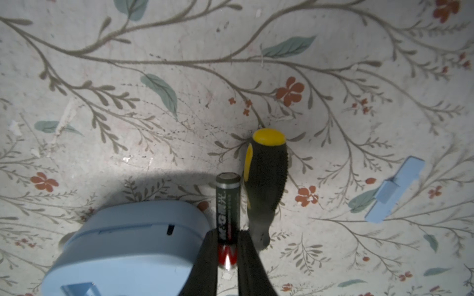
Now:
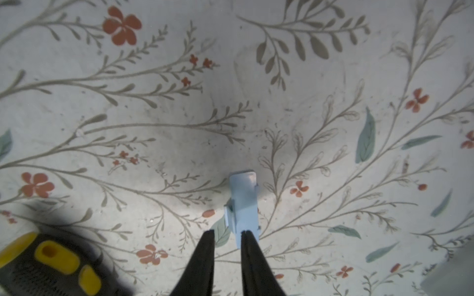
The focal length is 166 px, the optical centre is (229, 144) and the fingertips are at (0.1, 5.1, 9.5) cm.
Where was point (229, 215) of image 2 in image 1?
[386, 189]
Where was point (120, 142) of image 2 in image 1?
[370, 91]
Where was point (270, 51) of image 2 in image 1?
out of view
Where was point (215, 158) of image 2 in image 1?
[411, 138]
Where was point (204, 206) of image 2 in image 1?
[373, 173]
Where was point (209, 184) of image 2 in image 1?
[391, 157]
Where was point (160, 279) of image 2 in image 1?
[293, 221]
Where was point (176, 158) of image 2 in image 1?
[390, 124]
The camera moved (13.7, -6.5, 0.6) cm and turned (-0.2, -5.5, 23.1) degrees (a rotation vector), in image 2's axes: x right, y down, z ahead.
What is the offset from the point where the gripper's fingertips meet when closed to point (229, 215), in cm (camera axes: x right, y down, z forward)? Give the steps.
In image 1: (386, 189)
Lens distortion: small
Without the rotation = (386, 189) rotated by (0.2, 5.5, -23.1) degrees = (425, 118)
Shift in x = 425 - 229 = 196 px
Pixels from centre = 425 - 229 = 196 px
Depth = (focal length * move right - pixels from centre * move ahead) / shift = (166 * 13.7 - 196 * 0.6) / 196 = (2274.2 - 117.6) / 196 = 2156.6 / 196 = 11.0 cm
Right of the camera: about 0.0 cm
Down from the camera: about 4.4 cm
Offset = (right, down, depth) - fingertips = (0.0, 4.4, 11.0) - (0.1, 5.1, 9.5) = (-0.1, -0.7, 1.5) cm
Would the fingertips close on that exact spot? no
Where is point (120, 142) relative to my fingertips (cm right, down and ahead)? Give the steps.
In image 1: (370, 91)
Lens distortion: small
Without the rotation = (370, 91) rotated by (0.2, 5.5, -23.1) degrees = (363, 27)
Shift in x = 363 - 120 = 243 px
Pixels from centre = 363 - 229 = 134 px
Depth = (focal length * move right - pixels from centre * move ahead) / shift = (166 * 13.7 - 134 * 0.6) / 243 = (2274.2 - 80.4) / 243 = 2193.8 / 243 = 9.0 cm
Right of the camera = (x - centre x) * depth / focal length = (120 - 229) * 9.0 / 166 = -5.9 cm
Down from the camera = (y - centre y) * depth / focal length = (142 - 144) * 9.0 / 166 = -0.1 cm
Offset = (right, down, depth) - fingertips = (-5.9, -0.1, 9.0) - (0.1, 5.1, 9.5) = (-6.0, -5.2, -0.5) cm
Would the fingertips close on that exact spot? no
